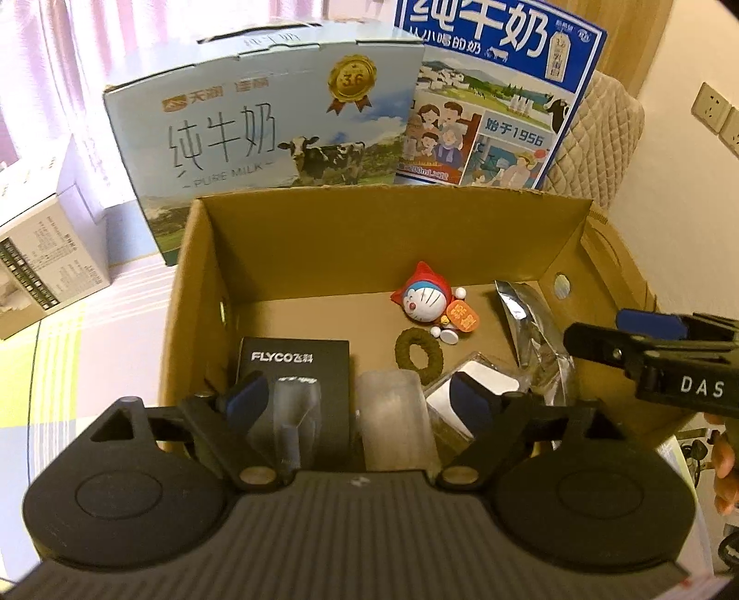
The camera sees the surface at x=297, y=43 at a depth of 21.1 centimeters.
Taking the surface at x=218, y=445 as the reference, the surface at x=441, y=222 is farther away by 18.9 centimeters.
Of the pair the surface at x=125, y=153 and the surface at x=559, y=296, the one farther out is the surface at x=559, y=296.
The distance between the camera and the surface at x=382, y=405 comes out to 21.4 centimeters.
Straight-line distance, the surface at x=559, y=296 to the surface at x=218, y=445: 35.5 centimeters.
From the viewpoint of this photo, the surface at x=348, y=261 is 28.2 centimeters away.
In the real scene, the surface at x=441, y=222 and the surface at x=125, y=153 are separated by 25.7 centimeters, point to point.
